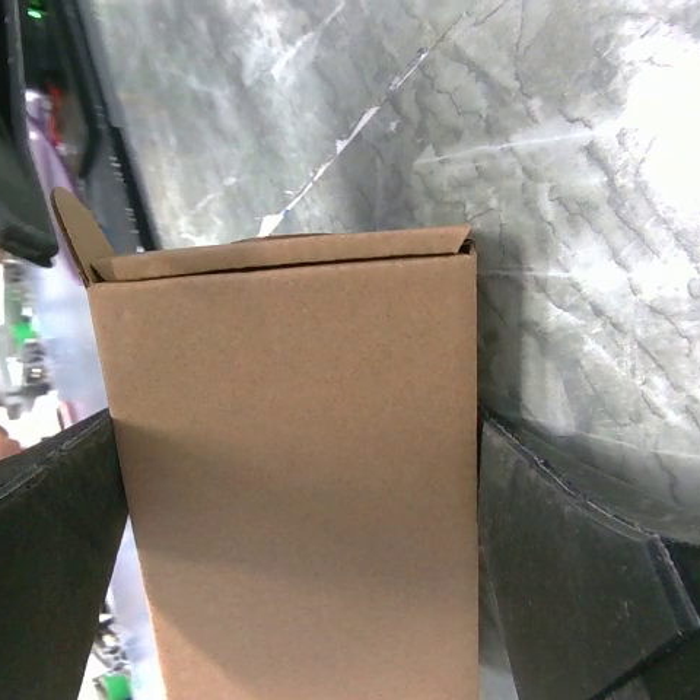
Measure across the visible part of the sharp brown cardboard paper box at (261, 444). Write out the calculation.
True size ≈ 8.1 cm
Edge pixels: (118, 446), (473, 443)
Size in pixels = √((473 − 118)² + (446 − 443)²) = 355 px
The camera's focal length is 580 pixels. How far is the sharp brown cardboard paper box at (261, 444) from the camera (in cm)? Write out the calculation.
Depth = focal length × true size ÷ size in pixels = 580 × 8.1 ÷ 355 = 13.2 cm
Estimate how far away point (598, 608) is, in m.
0.08
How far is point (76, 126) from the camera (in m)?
0.40
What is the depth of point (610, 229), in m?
0.11
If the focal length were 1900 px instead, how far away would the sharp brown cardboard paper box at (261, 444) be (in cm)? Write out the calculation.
Depth = focal length × true size ÷ size in pixels = 1900 × 8.1 ÷ 355 = 43.4 cm
